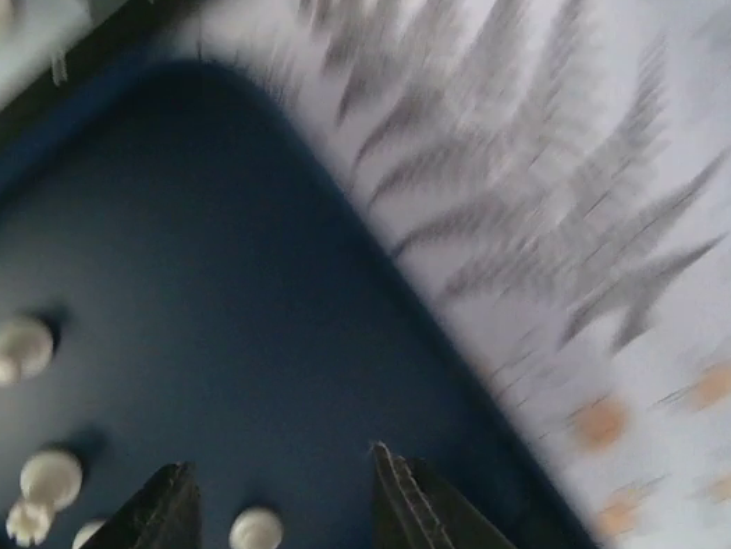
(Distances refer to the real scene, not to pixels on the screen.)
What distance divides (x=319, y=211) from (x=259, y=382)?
56mm

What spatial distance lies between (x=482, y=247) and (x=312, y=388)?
0.07 meters

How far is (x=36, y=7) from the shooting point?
0.450ft

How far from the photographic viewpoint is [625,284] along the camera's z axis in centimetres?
20.7

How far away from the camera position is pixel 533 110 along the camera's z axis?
7.45 inches

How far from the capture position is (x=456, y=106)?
18.3 cm

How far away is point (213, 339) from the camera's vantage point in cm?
17.8

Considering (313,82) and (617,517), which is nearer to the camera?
(313,82)

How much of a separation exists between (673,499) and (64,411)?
21.2 cm

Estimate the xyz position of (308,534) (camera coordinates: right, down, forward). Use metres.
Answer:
(-0.019, 0.087, 0.197)

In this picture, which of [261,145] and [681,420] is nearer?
[261,145]

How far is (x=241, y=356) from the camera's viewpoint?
18.1 cm

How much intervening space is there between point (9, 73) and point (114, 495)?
127 millimetres

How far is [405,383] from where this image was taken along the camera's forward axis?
195 millimetres

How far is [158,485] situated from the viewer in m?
0.08

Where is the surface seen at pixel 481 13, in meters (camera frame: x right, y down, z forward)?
(0.033, -0.076, 0.180)

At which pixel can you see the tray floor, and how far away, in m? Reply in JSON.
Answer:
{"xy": [222, 264], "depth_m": 0.174}

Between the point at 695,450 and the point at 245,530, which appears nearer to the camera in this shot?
the point at 245,530
